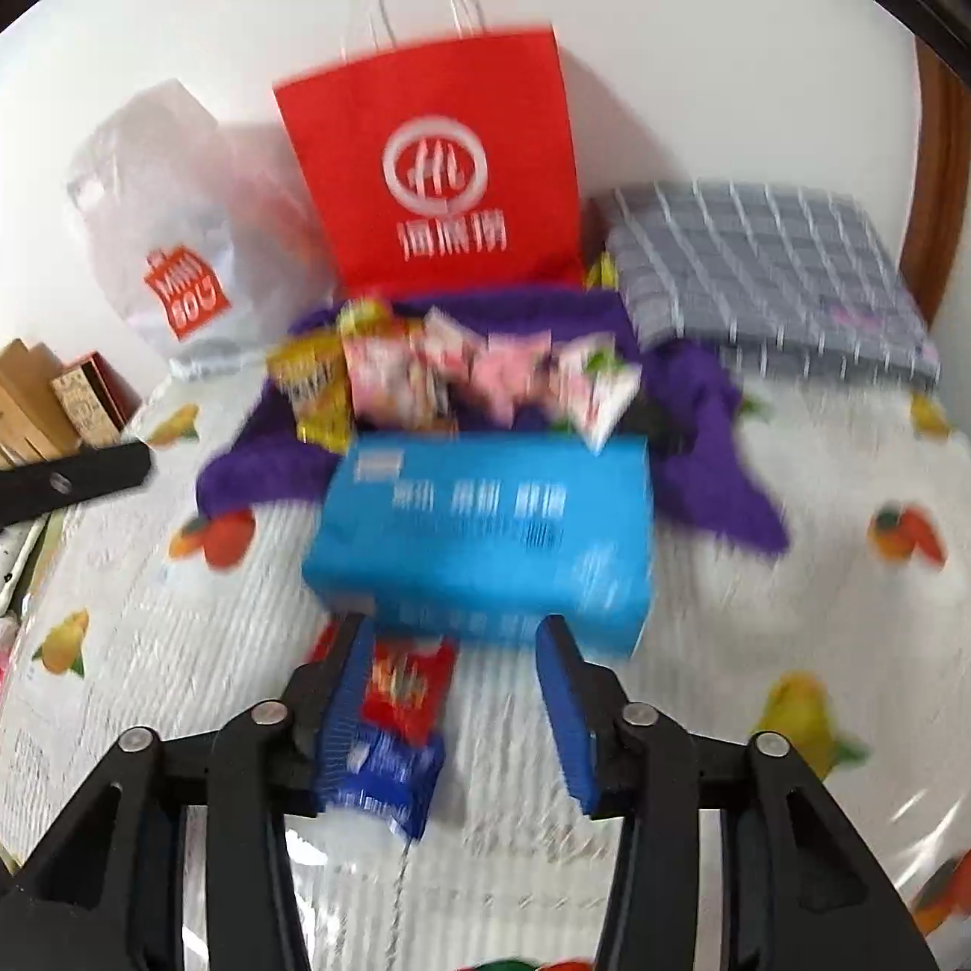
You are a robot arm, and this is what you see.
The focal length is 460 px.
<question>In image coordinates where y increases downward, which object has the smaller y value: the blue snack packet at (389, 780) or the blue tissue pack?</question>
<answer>the blue tissue pack</answer>
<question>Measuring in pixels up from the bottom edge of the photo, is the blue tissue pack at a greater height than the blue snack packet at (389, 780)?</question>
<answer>yes</answer>
